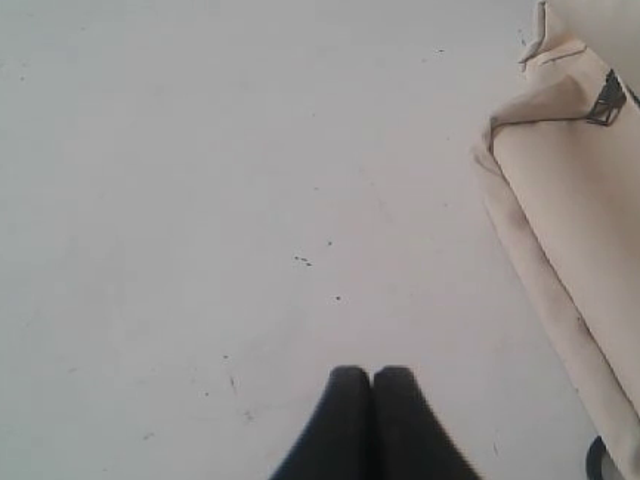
> Next, the distance between the spot at (x=379, y=253) and the spot at (x=339, y=45). Give it in centimetres.
19.3 centimeters.
> Depth estimate for the spot at (x=312, y=454), please. Give it in centimetres.
8.9 centimeters.
> Guess how far the spot at (x=447, y=396) is from the lens. Give it in centimetres.
26.8 centimeters.
> Looking at this photo, what's the depth of the spot at (x=87, y=93)? Give it in centimetres.
43.0 centimeters.
> Does the spot at (x=379, y=253) lie beyond 50 centimeters of the camera?
Nope.
